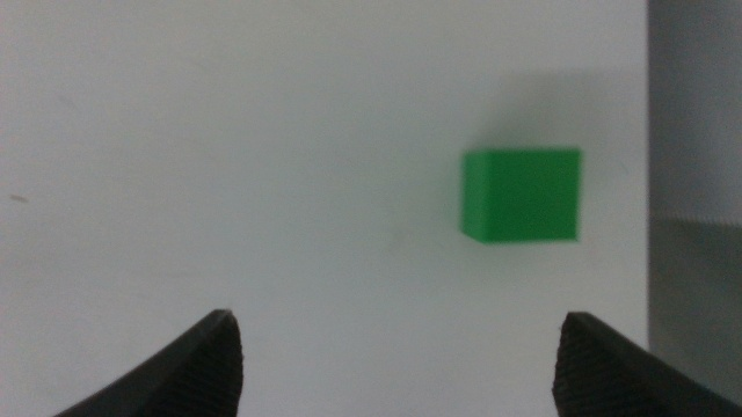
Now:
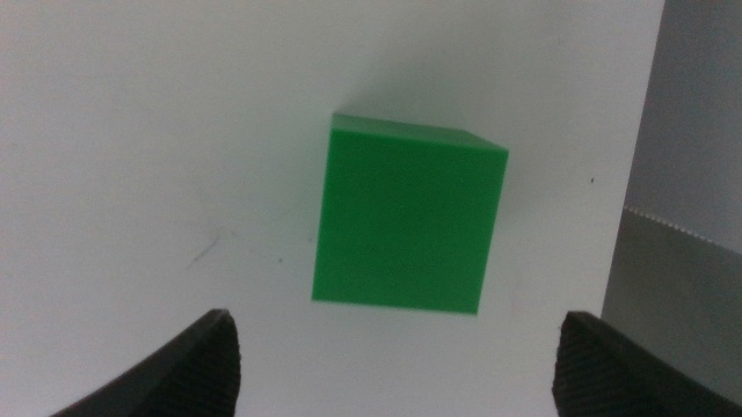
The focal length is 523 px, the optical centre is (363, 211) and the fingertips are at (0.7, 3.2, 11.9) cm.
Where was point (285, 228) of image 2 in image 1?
[439, 224]
